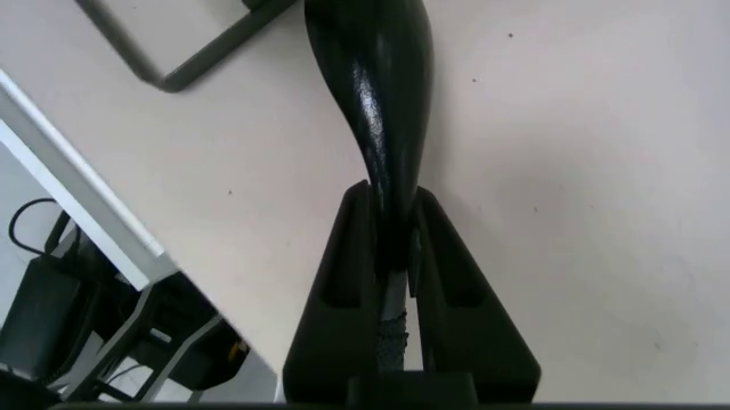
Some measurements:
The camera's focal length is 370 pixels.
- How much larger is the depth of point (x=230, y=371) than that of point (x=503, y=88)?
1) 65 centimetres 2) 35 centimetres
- 1
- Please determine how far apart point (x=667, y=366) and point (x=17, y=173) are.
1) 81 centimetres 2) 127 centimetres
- 2
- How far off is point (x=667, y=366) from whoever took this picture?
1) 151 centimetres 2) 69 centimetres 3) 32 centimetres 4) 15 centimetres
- 4
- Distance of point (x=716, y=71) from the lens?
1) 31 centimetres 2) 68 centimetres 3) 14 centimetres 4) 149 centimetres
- 3
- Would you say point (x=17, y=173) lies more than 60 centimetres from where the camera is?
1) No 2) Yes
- 2
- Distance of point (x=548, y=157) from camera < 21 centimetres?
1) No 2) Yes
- 2
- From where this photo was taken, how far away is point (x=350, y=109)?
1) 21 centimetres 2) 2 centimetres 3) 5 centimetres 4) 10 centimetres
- 4
